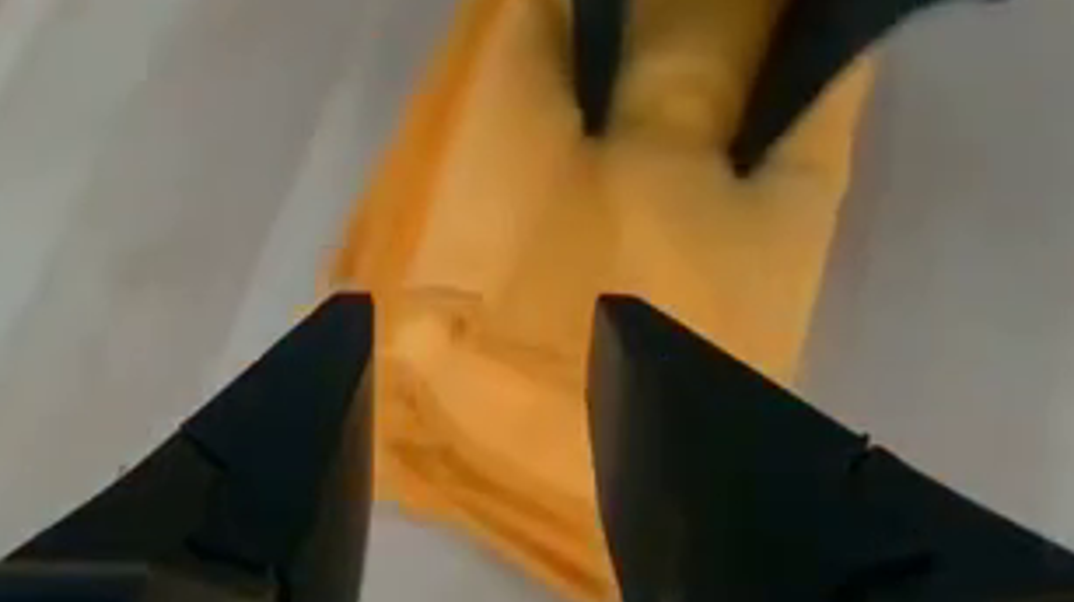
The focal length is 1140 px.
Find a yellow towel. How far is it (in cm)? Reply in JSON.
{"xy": [523, 218], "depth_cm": 27.6}
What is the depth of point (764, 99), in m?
0.272
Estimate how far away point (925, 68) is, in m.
0.297
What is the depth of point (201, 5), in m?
0.304
